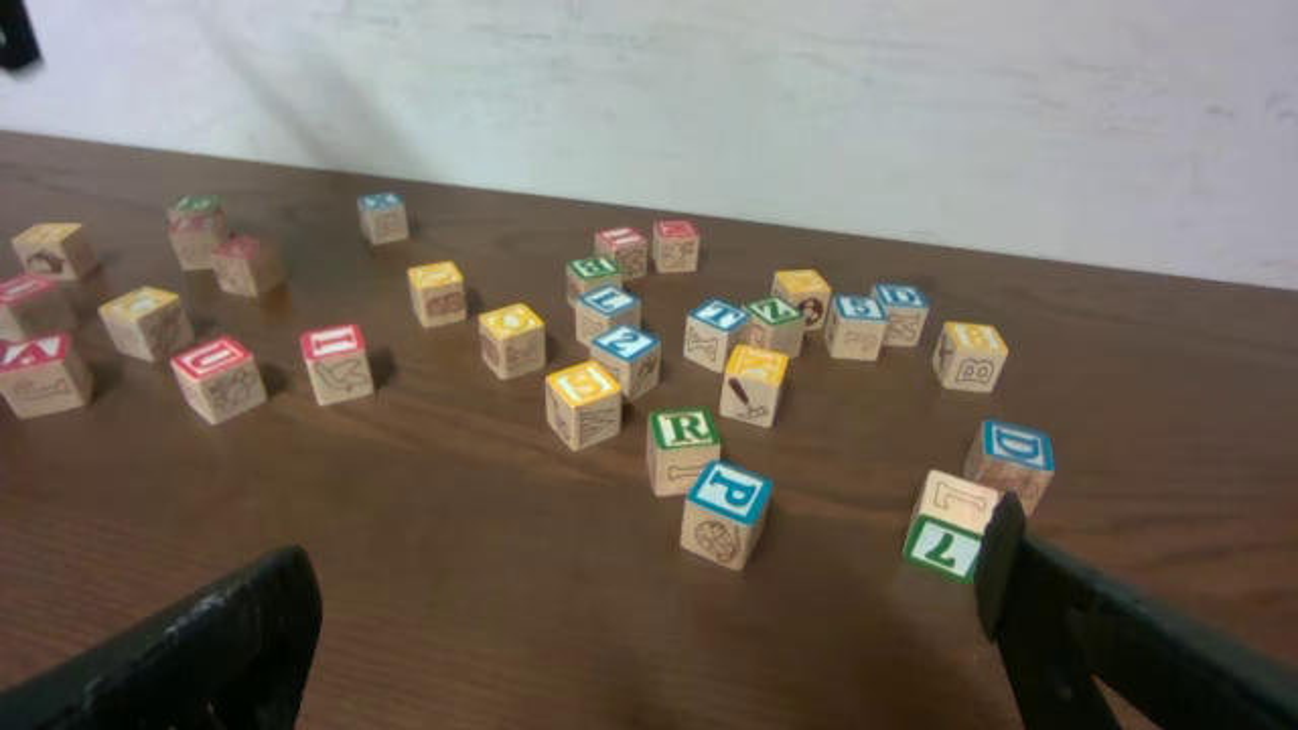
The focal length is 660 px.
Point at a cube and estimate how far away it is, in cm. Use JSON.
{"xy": [727, 499], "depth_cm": 27.7}
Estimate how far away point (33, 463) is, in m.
0.315
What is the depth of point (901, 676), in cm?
24.9
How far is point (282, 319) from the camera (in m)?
0.430
